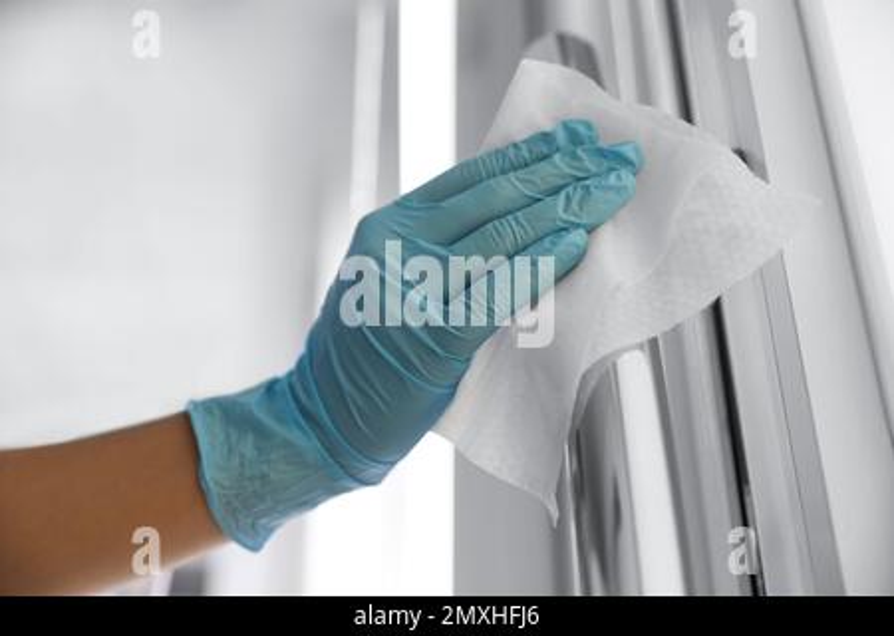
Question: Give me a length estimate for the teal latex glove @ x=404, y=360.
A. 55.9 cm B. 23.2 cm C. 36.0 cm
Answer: B.

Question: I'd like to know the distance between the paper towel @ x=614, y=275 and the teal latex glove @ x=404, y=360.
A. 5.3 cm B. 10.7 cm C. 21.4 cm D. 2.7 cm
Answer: B.

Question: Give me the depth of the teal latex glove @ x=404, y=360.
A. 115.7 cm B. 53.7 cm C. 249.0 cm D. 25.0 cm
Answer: B.

